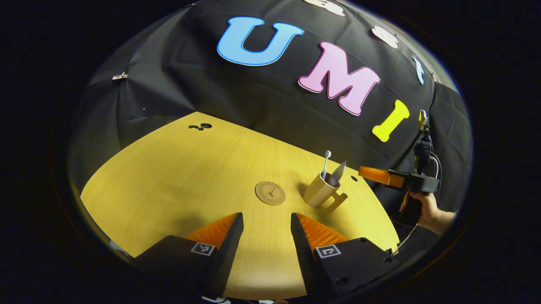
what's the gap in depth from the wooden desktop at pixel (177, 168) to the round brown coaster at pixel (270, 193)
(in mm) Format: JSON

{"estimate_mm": 76}

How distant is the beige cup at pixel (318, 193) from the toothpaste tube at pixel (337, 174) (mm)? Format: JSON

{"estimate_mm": 79}

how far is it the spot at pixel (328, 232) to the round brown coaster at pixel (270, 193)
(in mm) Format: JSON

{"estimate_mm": 275}

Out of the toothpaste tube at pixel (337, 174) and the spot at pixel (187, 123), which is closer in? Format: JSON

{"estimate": "toothpaste tube at pixel (337, 174)"}

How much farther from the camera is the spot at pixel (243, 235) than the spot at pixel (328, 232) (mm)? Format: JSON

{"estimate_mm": 127}

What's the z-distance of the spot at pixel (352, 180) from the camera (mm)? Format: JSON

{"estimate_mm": 670}

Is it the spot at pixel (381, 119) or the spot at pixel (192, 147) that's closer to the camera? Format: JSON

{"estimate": "spot at pixel (192, 147)"}

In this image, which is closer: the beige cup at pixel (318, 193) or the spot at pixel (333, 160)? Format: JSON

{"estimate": "beige cup at pixel (318, 193)"}

